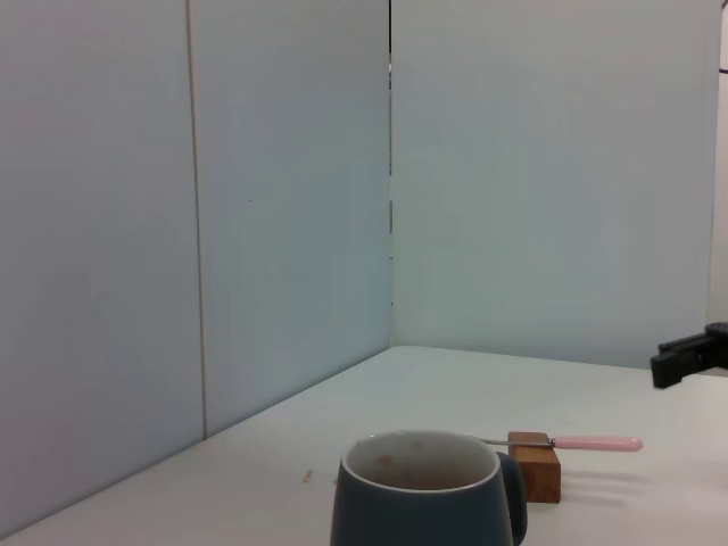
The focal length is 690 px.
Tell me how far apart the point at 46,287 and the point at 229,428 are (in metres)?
0.25

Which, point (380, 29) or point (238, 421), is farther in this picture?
point (380, 29)

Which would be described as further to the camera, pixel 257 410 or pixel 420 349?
pixel 420 349

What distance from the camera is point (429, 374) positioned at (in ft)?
2.74

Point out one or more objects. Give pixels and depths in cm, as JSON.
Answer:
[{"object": "cup", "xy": [427, 491], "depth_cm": 30.4}, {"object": "spoon", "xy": [569, 444], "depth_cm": 52.8}, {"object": "block", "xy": [535, 465], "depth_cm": 48.4}]

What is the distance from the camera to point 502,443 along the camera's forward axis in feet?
1.73

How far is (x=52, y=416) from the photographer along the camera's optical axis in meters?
0.48

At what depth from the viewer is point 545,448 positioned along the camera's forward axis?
51.1 cm

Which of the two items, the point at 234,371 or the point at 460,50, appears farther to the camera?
the point at 460,50

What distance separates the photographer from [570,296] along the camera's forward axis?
0.90 meters

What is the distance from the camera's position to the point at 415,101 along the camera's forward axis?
0.94 m

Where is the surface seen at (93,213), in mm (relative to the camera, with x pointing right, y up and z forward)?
(-189, 45, 504)

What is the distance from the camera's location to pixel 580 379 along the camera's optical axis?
2.631ft

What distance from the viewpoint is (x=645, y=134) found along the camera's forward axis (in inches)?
33.46

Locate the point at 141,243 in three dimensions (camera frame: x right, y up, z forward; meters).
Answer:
(-0.169, 0.025, 0.547)

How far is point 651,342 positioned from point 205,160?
1.955ft

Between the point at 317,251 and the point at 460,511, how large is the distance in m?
0.51

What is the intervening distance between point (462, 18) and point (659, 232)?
36.9 cm
